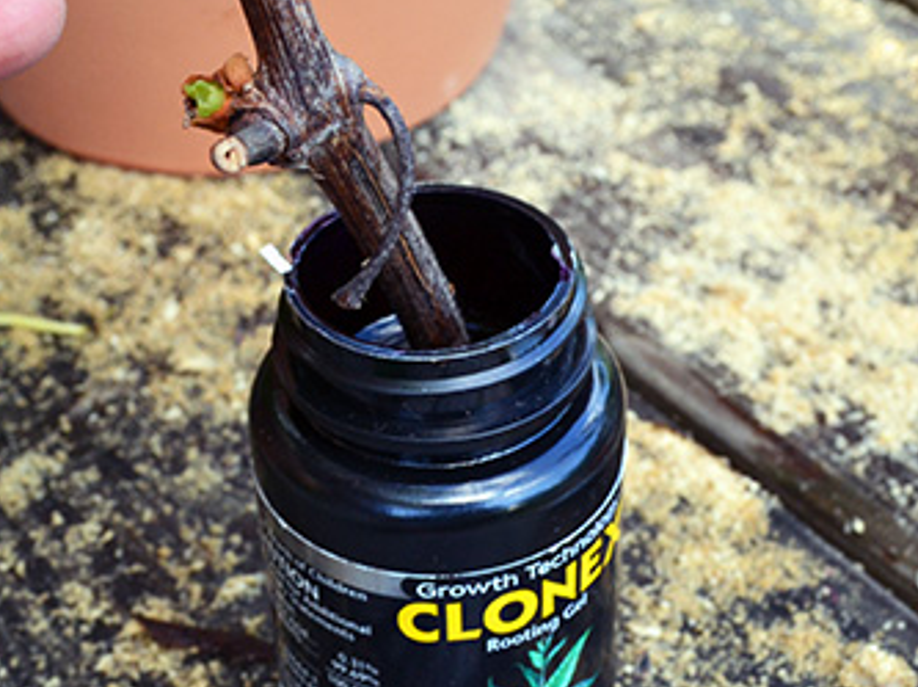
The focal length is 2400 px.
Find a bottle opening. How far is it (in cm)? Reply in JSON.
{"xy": [464, 246], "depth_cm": 33.3}
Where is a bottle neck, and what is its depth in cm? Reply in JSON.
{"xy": [442, 382], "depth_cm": 29.5}
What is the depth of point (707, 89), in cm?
45.8
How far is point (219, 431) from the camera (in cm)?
38.7
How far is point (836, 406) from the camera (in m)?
0.388
